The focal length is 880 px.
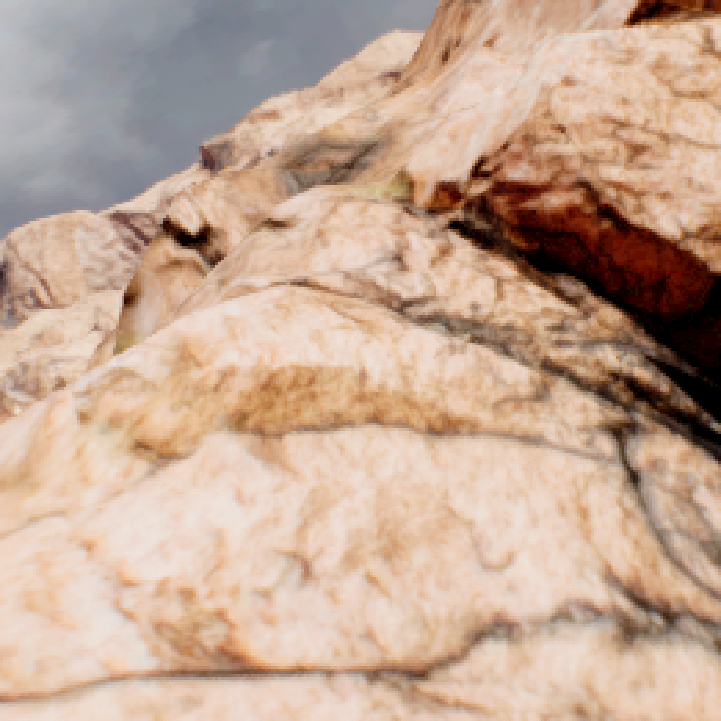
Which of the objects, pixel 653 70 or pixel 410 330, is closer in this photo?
pixel 410 330

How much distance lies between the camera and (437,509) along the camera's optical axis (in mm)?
9568

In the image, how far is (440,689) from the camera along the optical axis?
7.74 metres

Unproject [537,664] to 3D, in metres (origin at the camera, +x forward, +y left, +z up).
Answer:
(8.41, -1.57, -2.62)

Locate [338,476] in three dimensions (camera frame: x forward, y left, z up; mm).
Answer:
(9736, 243, -1163)

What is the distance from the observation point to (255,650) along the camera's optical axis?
750 cm

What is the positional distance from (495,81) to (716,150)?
695 cm

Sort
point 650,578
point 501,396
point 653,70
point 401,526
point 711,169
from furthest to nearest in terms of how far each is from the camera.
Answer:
1. point 653,70
2. point 711,169
3. point 501,396
4. point 650,578
5. point 401,526

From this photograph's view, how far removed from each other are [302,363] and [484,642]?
11.9ft

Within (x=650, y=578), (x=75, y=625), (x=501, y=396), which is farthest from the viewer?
(x=501, y=396)

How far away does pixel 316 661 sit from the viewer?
7600 mm

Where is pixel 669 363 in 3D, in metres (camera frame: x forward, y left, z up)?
(13.02, -4.47, 0.05)

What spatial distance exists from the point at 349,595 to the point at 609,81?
9014 mm

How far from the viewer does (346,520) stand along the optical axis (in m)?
9.11

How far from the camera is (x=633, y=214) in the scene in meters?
12.6

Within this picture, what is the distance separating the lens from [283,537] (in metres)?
8.80

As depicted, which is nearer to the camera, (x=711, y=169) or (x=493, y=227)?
(x=711, y=169)

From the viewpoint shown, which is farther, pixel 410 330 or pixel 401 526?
pixel 410 330

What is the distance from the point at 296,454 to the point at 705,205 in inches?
273

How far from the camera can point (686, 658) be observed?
29.6ft

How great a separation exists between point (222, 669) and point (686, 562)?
5.69 metres

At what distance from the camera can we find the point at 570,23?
56.3 ft

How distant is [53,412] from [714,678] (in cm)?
701
